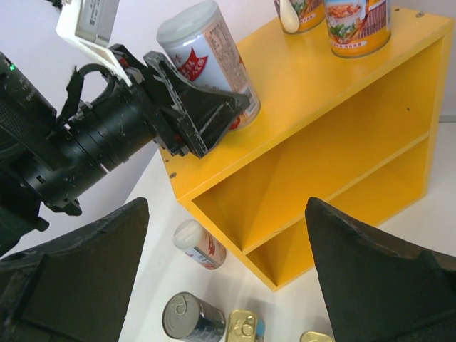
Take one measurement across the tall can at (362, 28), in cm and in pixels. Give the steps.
Real size ≈ 6.5 cm
Edge pixels: (328, 28), (390, 28)
Size in pixels = 390 − 328 = 62 px
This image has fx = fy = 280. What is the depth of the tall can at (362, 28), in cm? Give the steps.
Depth = focal length × real size / size in pixels = 280 × 6.5 / 62 = 29.4 cm
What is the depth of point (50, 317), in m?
0.068
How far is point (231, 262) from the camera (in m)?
0.615
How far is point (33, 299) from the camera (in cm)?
6.2
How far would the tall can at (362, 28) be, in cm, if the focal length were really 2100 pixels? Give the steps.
Depth = focal length × real size / size in pixels = 2100 × 6.5 / 62 = 220.2 cm
